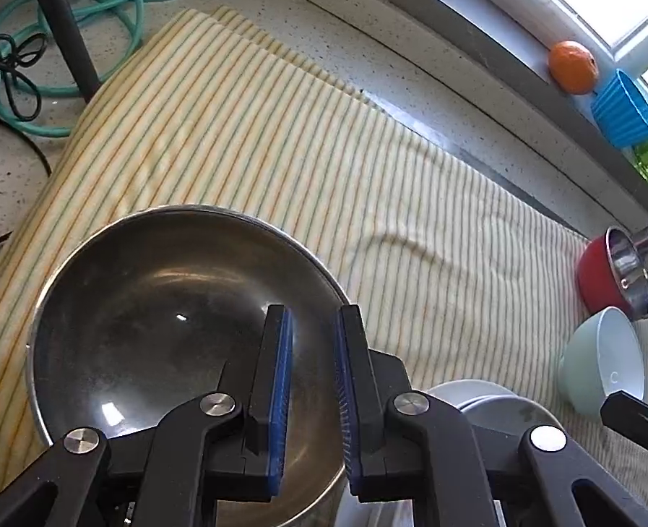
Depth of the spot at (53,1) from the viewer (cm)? Close to 19.3 centimetres.
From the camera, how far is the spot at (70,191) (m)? I'd estimate 0.222 metres.
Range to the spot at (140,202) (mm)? It's roughly 244 millimetres from the lens.
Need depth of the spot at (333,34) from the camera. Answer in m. Its depth is about 0.437 metres.
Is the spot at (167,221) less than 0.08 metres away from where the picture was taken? No
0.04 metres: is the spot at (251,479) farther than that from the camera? Yes
